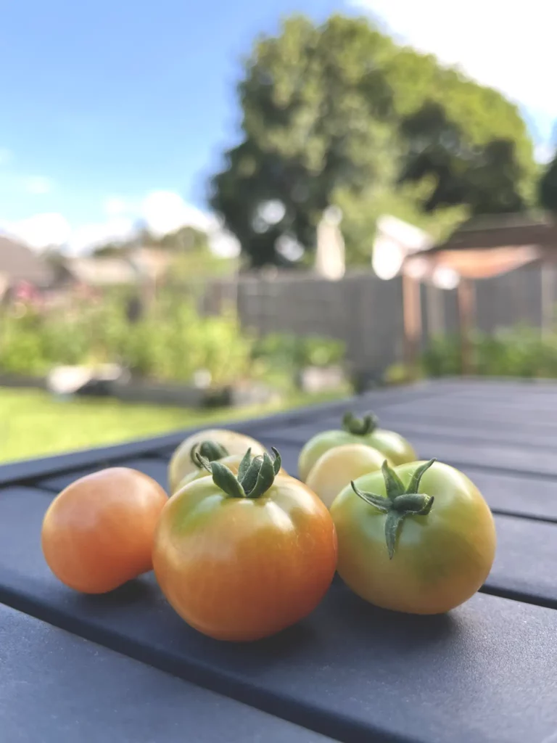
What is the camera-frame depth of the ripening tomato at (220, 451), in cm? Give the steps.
Edges: (168, 487), (263, 446)
Physical span across the line of sight: about 4.4 cm
Apparent span = sqrt((263 - 168)^2 + (487 - 446)^2) = 103 px
Focal length: about 540 px
Depth = focal length * physical span / apparent span = 540 * 4.4 / 103 = 23.1 cm
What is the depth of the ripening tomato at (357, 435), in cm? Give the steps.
Edges: (297, 471), (414, 451)
Physical span across the line of sight: about 5.0 cm
Apparent span = sqrt((414 - 297)^2 + (471 - 451)^2) = 119 px
Depth = focal length * physical span / apparent span = 540 * 5.0 / 119 = 22.7 cm
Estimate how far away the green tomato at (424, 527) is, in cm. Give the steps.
Edges: (336, 536), (496, 536)
Physical span across the line of sight: about 4.5 cm
Apparent span = 496 - 336 = 160 px
Depth = focal length * physical span / apparent span = 540 * 4.5 / 160 = 15.2 cm
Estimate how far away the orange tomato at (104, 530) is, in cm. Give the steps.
Edges: (104, 469), (104, 593)
Physical span across the line of sight: about 3.9 cm
Apparent span = 593 - 469 = 124 px
Depth = focal length * physical span / apparent span = 540 * 3.9 / 124 = 17.0 cm
